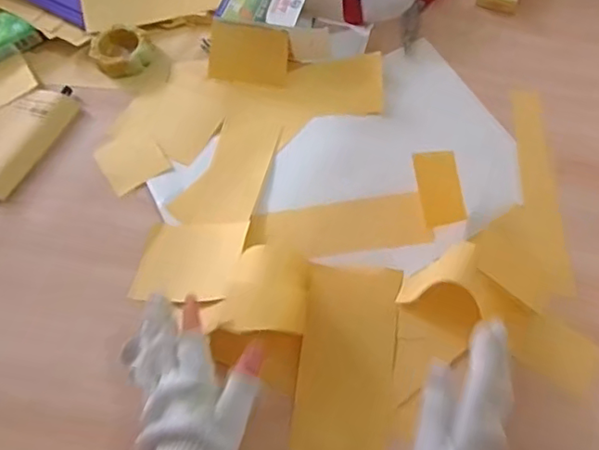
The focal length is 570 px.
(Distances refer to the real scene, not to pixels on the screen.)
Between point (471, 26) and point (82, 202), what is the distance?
1.674ft

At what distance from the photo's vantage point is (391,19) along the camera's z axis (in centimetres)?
73.1

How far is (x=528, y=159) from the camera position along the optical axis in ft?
2.081

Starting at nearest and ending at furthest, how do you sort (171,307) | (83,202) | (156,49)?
(171,307) → (83,202) → (156,49)

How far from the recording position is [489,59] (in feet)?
2.297

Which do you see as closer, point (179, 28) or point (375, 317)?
point (375, 317)

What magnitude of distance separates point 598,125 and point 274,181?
39.5cm

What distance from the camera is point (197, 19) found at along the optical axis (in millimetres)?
763

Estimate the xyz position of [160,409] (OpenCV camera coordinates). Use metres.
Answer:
(-0.103, 0.143, 0.535)

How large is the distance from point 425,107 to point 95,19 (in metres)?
0.438

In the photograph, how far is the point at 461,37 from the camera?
0.714 m

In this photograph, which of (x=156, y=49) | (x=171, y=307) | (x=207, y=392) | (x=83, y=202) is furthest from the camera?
(x=156, y=49)

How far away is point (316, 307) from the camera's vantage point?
1.900 ft

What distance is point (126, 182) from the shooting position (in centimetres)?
68.0

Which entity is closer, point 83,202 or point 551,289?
point 551,289

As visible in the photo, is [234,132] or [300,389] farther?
[234,132]

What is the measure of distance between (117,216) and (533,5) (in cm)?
57.5

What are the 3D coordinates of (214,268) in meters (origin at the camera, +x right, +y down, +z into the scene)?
(-0.074, 0.037, 0.596)

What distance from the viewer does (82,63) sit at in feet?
2.546

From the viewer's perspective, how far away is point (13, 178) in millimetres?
701

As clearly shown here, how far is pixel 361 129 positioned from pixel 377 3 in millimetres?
177

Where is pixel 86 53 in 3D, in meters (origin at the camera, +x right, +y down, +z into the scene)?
(-0.253, -0.216, 0.755)

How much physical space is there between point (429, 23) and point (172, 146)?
0.359 meters
